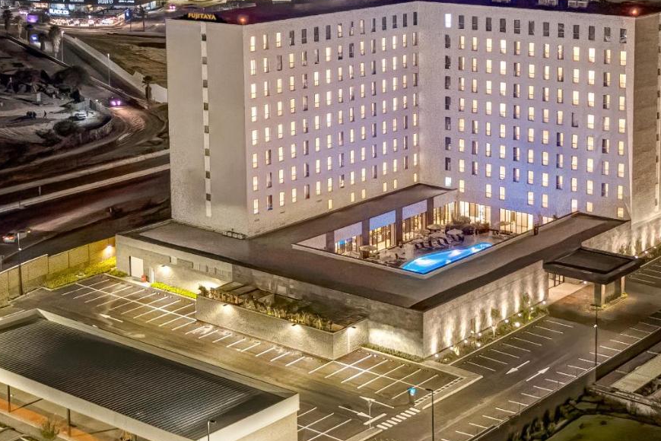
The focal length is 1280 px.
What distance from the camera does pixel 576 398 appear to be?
74.6 metres

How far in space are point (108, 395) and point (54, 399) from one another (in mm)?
3165

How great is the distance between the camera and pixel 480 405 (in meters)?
74.6

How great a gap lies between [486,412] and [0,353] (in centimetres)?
2889

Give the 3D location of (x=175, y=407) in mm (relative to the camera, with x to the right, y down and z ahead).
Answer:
(-8297, 9987, 68216)

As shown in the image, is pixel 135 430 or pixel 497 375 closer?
pixel 135 430

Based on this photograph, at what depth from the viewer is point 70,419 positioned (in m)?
71.5

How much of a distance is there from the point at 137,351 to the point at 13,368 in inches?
285

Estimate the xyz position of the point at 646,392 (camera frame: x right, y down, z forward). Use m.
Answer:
(18.38, 10.01, 74.85)

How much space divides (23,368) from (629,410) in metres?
34.7

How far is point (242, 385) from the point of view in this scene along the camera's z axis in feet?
233

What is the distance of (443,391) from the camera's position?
251 feet

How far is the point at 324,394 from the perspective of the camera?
76.6m

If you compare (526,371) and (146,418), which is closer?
(146,418)

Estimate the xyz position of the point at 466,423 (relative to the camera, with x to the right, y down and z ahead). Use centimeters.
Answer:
(767, 1143, 7239)

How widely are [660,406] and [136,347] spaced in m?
30.6

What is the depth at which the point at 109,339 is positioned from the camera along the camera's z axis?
78.0 meters

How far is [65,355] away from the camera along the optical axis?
7540cm

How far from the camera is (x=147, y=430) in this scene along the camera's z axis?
216 feet

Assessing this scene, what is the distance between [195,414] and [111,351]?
1068cm

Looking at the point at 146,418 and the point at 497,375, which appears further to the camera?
the point at 497,375
